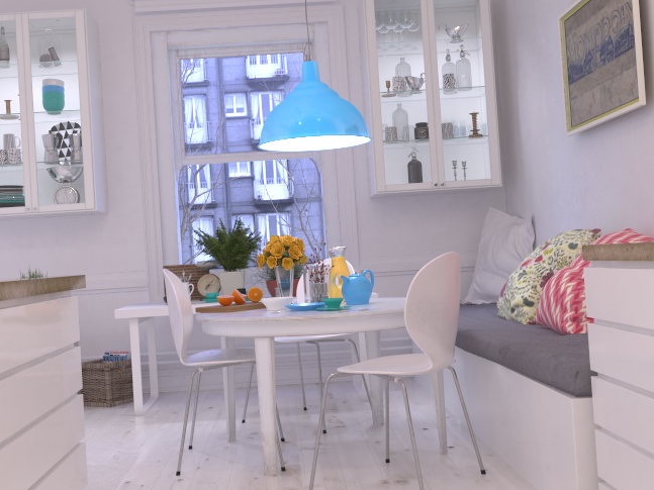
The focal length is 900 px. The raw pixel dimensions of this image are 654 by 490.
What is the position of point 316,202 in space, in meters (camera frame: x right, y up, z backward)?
(-0.11, 0.45, -9.52)

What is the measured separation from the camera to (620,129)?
4145mm

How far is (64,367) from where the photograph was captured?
265 centimetres

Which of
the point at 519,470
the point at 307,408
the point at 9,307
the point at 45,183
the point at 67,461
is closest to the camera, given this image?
the point at 9,307

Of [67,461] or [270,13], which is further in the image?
[270,13]

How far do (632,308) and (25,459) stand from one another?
158cm

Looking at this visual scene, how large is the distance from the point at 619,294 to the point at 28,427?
5.21 feet

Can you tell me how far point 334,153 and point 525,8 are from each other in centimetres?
158

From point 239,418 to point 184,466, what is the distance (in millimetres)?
1076

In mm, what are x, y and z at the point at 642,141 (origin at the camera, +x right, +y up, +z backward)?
(1354, 444, -3908)

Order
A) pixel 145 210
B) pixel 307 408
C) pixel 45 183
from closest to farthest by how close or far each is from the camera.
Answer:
pixel 307 408 < pixel 45 183 < pixel 145 210

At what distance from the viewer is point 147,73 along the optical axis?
612cm

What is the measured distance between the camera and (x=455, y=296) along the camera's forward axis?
127 inches

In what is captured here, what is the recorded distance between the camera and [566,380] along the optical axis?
276cm

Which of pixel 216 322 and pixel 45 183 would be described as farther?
pixel 45 183

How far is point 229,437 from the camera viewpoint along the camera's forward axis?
4.24 metres

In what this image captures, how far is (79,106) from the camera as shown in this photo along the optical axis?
5699 mm

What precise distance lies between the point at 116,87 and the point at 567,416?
14.1ft

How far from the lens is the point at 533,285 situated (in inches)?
166

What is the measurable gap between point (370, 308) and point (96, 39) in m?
3.36

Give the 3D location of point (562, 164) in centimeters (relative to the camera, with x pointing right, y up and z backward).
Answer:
(130, 45, -499)

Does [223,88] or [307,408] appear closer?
[307,408]

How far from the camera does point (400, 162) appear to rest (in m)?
5.80
